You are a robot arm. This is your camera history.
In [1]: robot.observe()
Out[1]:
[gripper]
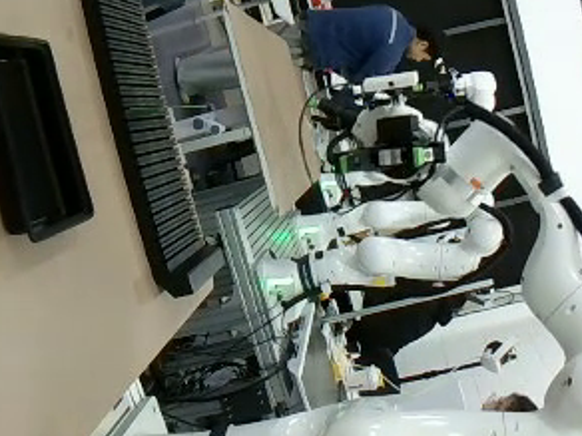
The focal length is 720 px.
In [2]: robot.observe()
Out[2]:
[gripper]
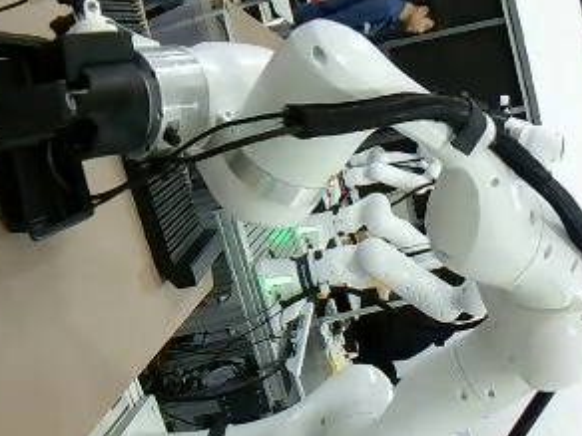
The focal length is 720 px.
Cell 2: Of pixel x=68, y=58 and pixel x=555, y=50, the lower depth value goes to pixel x=68, y=58.
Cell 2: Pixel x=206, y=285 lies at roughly 4 ft from the camera.
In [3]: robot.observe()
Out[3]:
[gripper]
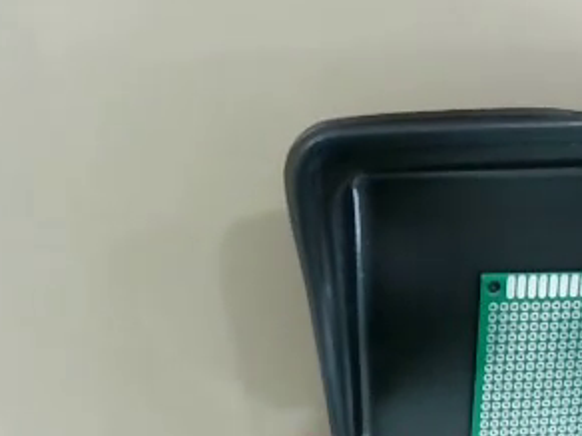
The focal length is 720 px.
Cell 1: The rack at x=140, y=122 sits 3 ft from the camera.
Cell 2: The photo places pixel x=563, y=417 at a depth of 12 ft.
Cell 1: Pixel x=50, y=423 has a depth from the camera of 2 ft.
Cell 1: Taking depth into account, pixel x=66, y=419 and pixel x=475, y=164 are 2 ft apart.
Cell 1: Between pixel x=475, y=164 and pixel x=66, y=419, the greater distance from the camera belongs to pixel x=475, y=164.
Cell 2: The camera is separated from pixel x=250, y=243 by 7 ft.
